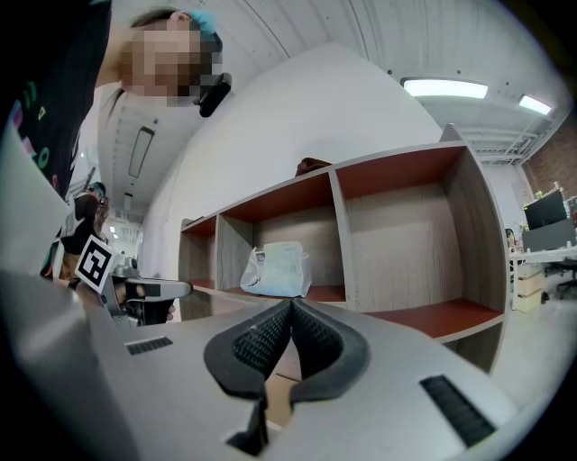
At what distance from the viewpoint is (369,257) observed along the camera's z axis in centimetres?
28.0

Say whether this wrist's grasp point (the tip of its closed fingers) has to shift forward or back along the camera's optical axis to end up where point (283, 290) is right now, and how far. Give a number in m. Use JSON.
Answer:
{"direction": "forward", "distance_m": 0.115}

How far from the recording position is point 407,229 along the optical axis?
24.9 cm

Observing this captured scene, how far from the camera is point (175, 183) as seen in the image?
1227mm

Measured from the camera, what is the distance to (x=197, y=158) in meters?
0.97

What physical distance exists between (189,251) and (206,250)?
0.08 m

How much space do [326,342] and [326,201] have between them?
301mm

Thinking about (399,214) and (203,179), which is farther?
(203,179)

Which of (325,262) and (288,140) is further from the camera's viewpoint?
(288,140)

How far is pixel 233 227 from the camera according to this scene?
0.38 meters

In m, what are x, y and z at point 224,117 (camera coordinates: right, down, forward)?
(-0.575, -0.971, 0.907)

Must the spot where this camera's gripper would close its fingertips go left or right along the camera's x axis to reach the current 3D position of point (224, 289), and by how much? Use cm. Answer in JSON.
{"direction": "left", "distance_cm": 16.4}

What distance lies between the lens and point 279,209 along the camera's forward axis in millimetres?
357

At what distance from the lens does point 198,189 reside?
79.4 centimetres

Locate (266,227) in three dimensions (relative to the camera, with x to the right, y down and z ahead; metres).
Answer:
(-0.078, -0.009, 0.429)

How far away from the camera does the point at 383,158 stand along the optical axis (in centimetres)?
17.8

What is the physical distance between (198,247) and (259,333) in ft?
2.07

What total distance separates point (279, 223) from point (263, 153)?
33.0cm

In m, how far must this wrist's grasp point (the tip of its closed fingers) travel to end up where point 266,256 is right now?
0.15

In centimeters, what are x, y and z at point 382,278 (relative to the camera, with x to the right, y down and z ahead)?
(20.1, 10.7, 25.9)

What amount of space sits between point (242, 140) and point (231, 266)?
650mm

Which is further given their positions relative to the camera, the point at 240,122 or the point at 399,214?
the point at 240,122

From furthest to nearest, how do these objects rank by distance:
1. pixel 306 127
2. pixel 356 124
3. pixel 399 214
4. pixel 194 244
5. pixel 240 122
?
pixel 240 122 > pixel 194 244 > pixel 306 127 > pixel 356 124 > pixel 399 214

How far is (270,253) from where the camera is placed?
24.9 centimetres

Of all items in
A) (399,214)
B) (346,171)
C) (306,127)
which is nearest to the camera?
(346,171)

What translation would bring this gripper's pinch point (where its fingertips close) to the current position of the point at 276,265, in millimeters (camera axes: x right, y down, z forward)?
(-19, 10, 132)

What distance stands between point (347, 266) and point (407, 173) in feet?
0.72
